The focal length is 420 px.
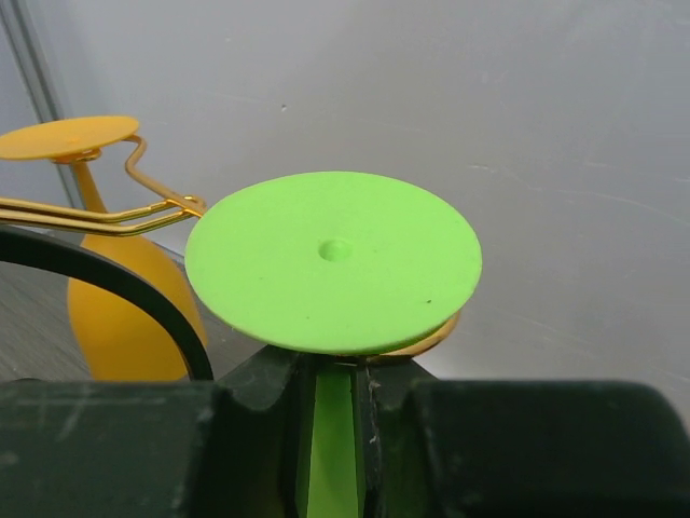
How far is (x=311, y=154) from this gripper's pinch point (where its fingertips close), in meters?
0.29

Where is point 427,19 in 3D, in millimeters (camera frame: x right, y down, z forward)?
(62, -170, 293)

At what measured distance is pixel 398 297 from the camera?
0.301 ft

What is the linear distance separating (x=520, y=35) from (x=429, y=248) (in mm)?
232

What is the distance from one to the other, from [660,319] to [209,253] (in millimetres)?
317

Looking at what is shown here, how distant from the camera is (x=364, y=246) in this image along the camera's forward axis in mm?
104

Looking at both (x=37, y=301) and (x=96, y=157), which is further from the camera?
(x=37, y=301)

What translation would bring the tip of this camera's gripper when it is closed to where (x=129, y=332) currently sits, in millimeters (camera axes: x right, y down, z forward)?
(-126, 25, 109)

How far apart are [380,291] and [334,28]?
1.028 feet

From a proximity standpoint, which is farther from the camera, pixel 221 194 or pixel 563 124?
pixel 221 194

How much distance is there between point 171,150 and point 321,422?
519mm

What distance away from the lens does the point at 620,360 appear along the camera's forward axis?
31.8 cm

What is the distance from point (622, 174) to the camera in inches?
10.41

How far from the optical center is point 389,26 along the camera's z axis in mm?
311

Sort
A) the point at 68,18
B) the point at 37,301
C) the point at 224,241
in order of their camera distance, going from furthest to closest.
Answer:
the point at 68,18, the point at 37,301, the point at 224,241

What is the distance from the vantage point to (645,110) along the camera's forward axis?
24.4 cm

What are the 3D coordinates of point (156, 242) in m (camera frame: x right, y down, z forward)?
(-0.282, -0.033, 0.652)

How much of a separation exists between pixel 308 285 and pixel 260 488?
45 mm

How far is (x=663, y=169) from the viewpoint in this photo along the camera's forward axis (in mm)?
251

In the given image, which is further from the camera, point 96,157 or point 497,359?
point 497,359

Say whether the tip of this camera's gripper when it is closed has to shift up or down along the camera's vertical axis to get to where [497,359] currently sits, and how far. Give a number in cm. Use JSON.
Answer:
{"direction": "down", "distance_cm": 7.0}

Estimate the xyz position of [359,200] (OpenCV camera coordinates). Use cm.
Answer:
(0.6, -1.8, 12.2)

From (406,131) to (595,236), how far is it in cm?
15.9

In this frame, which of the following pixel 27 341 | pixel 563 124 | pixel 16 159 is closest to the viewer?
pixel 16 159

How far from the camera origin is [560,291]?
0.32 meters

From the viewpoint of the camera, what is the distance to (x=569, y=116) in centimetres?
26.8

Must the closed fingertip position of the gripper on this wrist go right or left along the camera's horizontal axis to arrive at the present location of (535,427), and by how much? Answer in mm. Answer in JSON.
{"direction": "right", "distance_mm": 17}
